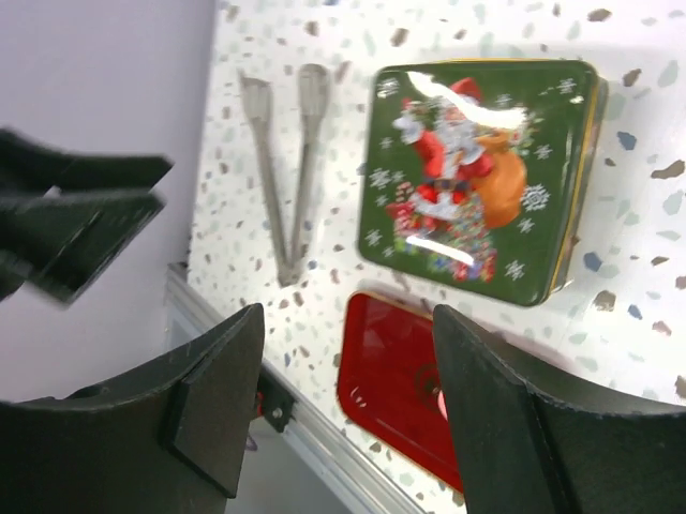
- the cookie tin seen at (482, 145) sideways correction (centimetres; count right as positive): +9.6
- remaining TCP advance to the shallow red tray seen at (389, 386) (centimetres): 11.8
- the shallow red tray seen at (389, 386) lateral side relative to the gripper: right
